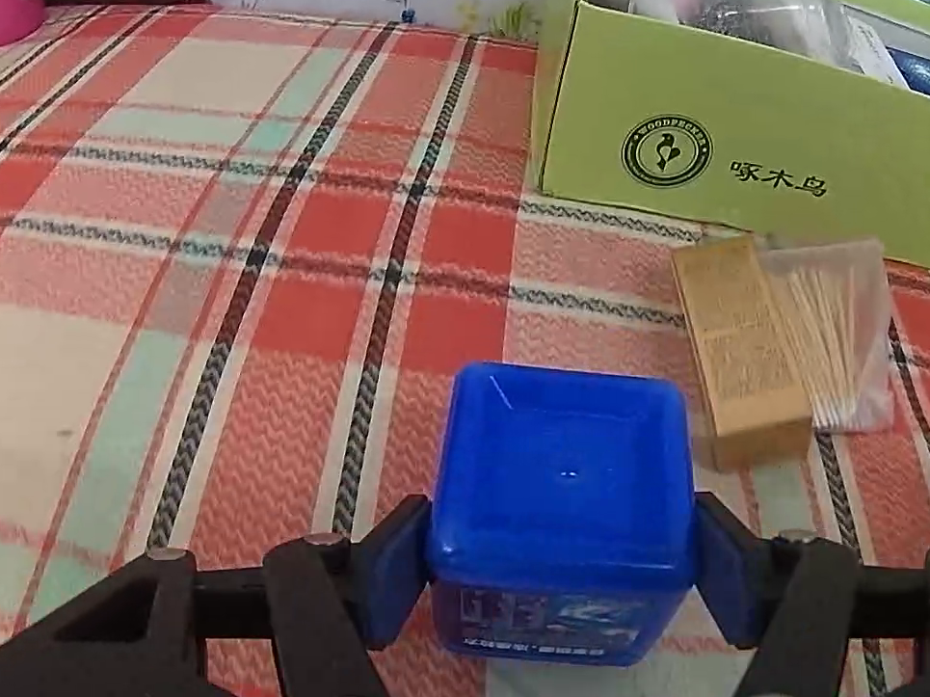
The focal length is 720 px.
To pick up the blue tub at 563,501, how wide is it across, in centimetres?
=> 5.0 centimetres
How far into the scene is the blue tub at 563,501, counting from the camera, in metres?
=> 0.135 metres
